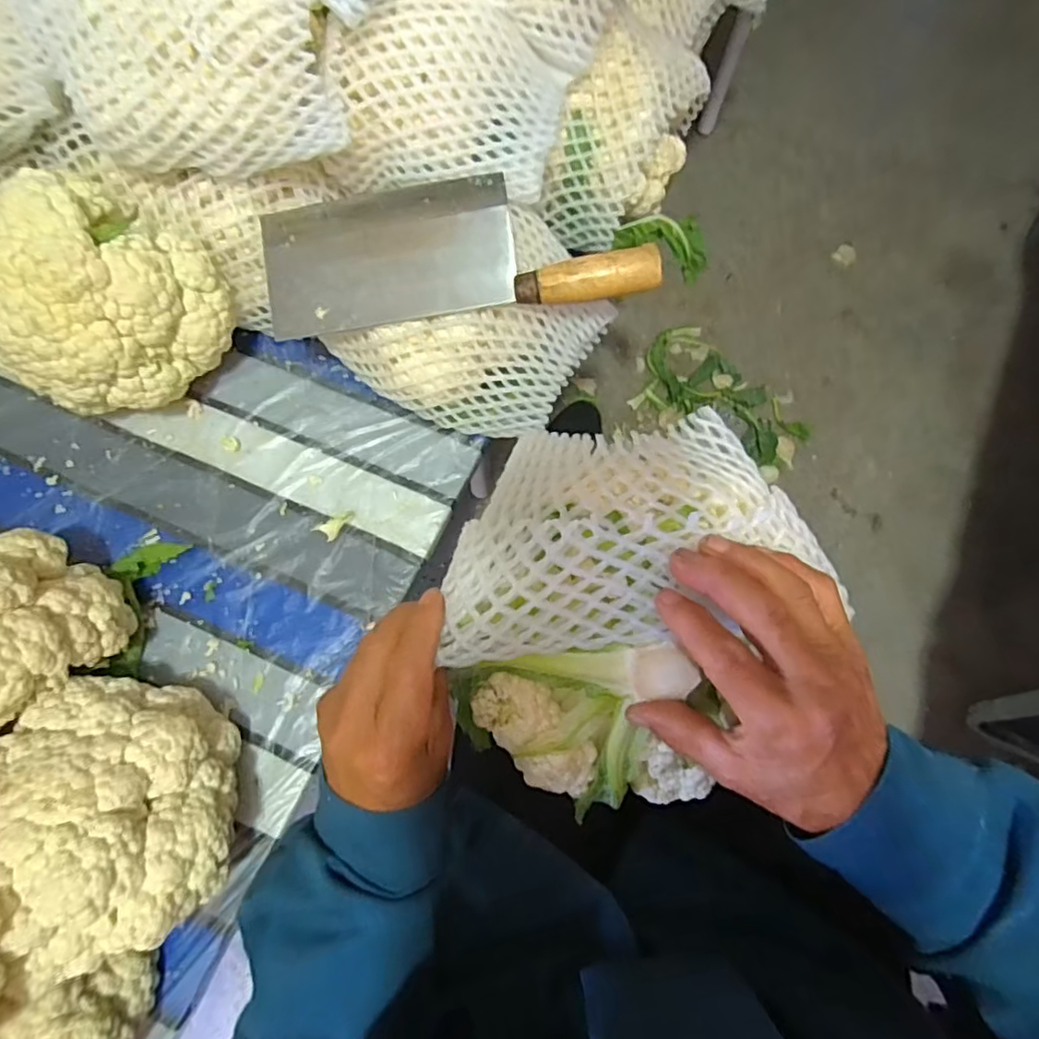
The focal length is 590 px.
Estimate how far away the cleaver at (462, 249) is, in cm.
43.1
